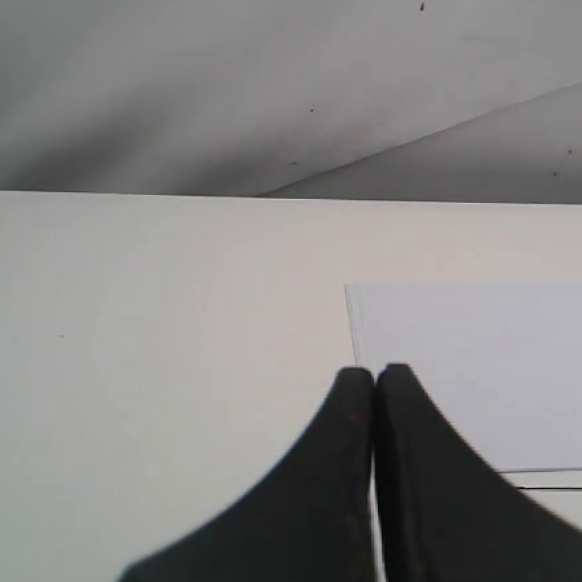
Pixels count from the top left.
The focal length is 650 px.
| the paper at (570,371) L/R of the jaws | right |
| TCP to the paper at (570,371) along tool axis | 12.1 in |
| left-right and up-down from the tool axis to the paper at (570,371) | right 5.6 in, down 6.4 in |
